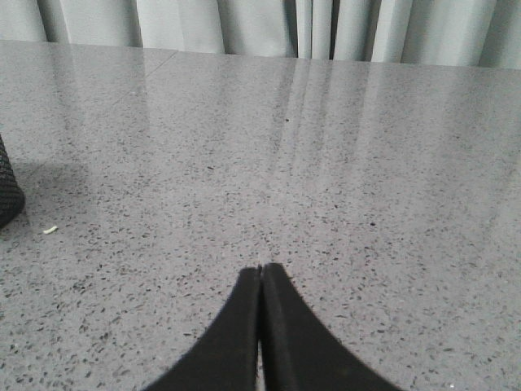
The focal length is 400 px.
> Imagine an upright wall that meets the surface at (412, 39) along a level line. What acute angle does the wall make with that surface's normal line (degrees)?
89
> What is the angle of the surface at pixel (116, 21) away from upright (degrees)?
1
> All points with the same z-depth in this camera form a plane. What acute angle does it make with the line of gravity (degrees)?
32
